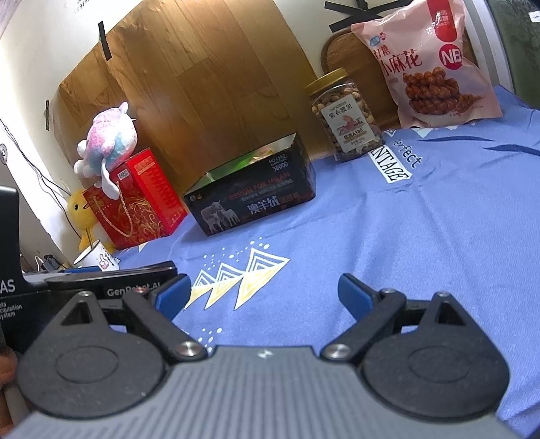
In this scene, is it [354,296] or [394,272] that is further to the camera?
[394,272]

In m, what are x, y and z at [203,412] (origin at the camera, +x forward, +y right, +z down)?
(0.032, -0.010, 0.032)

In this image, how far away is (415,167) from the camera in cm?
28.1

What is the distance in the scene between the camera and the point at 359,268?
203 millimetres

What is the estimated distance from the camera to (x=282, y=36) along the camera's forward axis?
0.410 m

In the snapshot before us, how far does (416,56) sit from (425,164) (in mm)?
199

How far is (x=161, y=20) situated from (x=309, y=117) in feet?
1.362

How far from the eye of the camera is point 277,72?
457 millimetres

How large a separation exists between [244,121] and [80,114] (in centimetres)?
49.9

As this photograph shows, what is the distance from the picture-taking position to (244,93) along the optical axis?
489 millimetres

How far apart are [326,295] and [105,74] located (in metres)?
0.703

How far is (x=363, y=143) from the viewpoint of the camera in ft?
1.332

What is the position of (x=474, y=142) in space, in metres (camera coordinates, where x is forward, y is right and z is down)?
(0.245, 0.291, -0.106)

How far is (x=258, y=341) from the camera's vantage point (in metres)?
0.199

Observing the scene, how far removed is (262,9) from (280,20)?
46mm

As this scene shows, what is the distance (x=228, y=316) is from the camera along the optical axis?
0.798ft

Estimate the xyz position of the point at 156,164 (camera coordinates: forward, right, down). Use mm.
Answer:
(566, -264, -133)

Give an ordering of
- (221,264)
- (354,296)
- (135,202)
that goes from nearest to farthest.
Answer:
1. (354,296)
2. (221,264)
3. (135,202)

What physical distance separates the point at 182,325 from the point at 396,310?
0.254 metres

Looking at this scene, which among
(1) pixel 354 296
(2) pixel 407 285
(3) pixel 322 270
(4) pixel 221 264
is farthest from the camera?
(4) pixel 221 264

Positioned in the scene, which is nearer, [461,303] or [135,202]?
[461,303]

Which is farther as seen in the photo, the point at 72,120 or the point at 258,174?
the point at 72,120

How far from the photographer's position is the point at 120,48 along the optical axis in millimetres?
442
